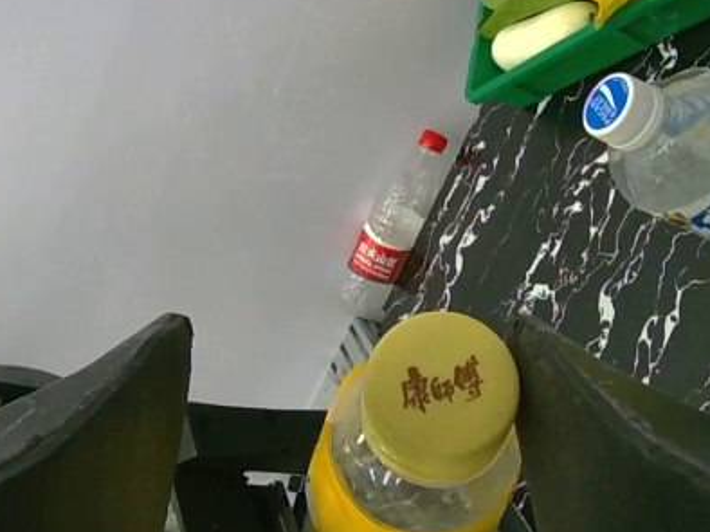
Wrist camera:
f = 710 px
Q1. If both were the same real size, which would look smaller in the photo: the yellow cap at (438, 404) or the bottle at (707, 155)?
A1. The bottle.

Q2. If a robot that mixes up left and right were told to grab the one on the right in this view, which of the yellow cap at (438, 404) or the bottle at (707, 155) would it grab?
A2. The yellow cap.

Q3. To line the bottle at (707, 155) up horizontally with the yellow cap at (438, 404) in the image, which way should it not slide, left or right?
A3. Right.

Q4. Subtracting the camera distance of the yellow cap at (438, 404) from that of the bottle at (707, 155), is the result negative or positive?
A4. Positive.

